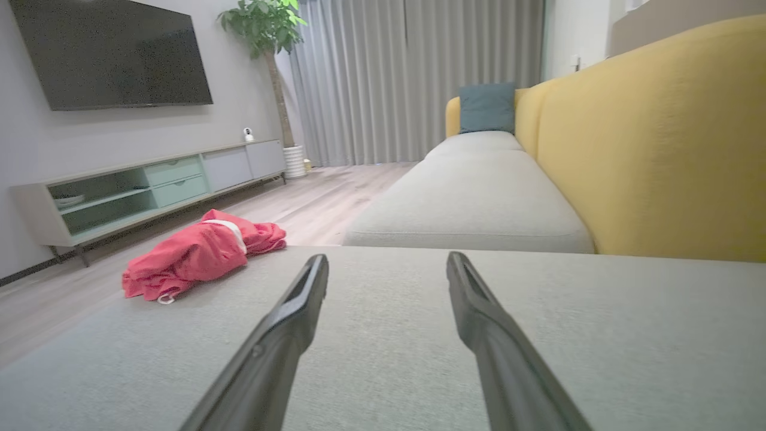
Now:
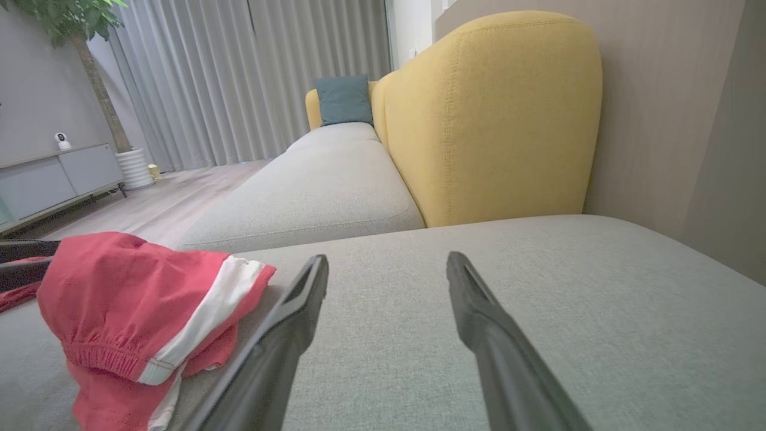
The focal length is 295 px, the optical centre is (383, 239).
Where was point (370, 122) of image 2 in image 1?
[511, 131]
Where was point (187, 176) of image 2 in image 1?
[331, 171]
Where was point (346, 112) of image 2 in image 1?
[487, 120]
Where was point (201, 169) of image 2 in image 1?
[343, 166]
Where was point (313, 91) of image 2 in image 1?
[456, 99]
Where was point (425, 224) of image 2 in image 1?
[595, 249]
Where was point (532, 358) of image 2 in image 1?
on the gripper
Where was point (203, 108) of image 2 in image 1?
[353, 113]
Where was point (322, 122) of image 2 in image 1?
[460, 129]
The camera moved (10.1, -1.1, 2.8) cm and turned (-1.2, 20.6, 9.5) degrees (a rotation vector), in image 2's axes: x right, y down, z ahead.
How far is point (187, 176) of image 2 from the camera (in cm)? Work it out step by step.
Match in image 1: (331, 171)
Lens distortion: small
With the camera's turn undone = (331, 171) rotated by (1.2, -20.6, -9.5) degrees = (195, 174)
Shift in x = 195 - 187 = 8 px, too small to triangulate
Depth ~ 320.3 cm
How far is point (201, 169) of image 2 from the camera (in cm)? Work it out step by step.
Match in image 1: (343, 166)
Lens distortion: small
With the camera's turn undone = (343, 166) rotated by (1.2, -20.6, -9.5) degrees = (209, 167)
Shift in x = 209 - 201 = 8 px, too small to triangulate
Depth ~ 354.0 cm
